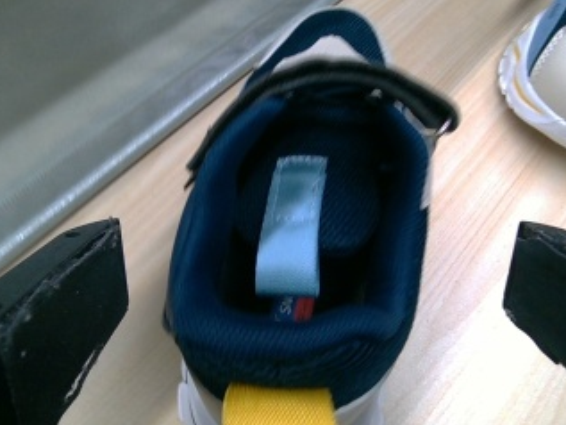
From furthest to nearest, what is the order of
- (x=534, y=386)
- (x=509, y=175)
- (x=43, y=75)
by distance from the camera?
1. (x=43, y=75)
2. (x=509, y=175)
3. (x=534, y=386)

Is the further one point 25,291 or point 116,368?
point 116,368

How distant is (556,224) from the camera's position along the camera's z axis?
7.90 inches

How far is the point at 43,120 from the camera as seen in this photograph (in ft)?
0.73

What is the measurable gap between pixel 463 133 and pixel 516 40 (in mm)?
73

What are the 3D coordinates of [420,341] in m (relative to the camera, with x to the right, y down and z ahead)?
(0.061, 0.058, 0.173)

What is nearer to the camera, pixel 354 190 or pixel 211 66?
pixel 354 190

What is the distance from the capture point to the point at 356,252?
10.9cm

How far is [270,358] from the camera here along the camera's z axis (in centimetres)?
8.7

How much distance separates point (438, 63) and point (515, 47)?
1.73 inches

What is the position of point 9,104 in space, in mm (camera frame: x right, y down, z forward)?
(-163, -64, 228)

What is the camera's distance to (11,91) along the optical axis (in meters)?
0.23

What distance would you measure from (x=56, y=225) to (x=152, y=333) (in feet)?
0.26

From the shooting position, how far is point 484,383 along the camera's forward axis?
0.17 meters

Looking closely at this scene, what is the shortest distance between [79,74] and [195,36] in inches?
3.03

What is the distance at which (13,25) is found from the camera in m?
0.26

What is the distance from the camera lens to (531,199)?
0.680 ft

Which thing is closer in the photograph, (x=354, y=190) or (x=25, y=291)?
(x=25, y=291)

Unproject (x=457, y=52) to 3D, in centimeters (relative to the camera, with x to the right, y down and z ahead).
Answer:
(11.6, -10.6, 25.7)

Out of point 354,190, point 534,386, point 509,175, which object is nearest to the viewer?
point 354,190

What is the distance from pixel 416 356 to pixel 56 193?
19.4 cm

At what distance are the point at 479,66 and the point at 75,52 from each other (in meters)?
0.26

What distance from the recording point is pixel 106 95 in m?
0.23
